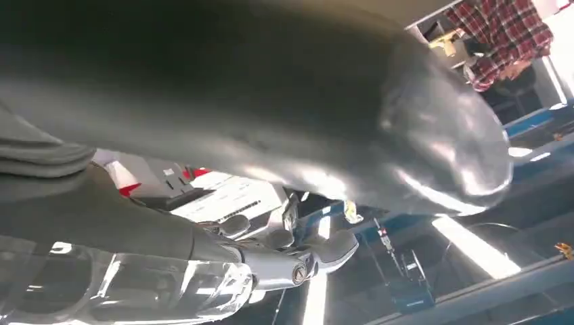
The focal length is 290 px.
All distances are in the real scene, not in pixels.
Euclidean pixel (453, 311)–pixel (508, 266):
0.57m.
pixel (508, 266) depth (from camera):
2.33m.
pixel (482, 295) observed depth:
2.23m.
